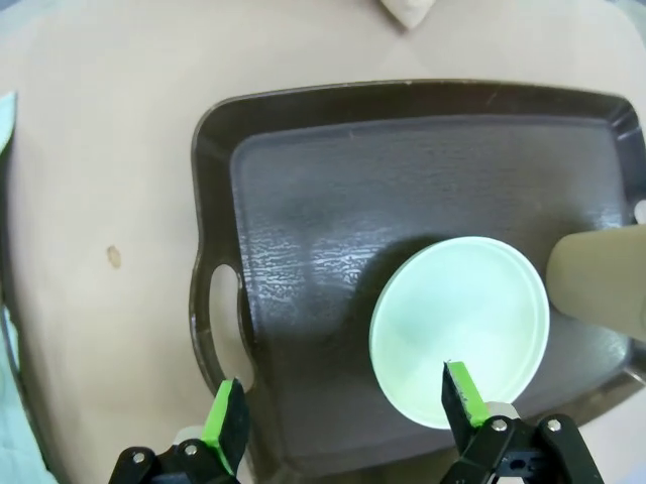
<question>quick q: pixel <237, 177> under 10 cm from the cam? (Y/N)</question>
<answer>N</answer>
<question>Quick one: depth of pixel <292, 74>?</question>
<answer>The camera is 23.1 cm from pixel <292, 74>.</answer>
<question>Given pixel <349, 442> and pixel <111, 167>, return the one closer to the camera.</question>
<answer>The closer one is pixel <111, 167>.</answer>
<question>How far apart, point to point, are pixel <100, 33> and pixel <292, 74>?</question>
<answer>My estimate is 15.0 cm.</answer>
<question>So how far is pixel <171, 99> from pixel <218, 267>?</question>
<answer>11.7 cm</answer>
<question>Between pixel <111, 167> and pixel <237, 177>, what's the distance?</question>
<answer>They're about 8.6 cm apart.</answer>
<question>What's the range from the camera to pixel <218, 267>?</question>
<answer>About 22.3 cm.</answer>
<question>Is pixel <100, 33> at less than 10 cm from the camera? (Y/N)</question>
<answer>N</answer>
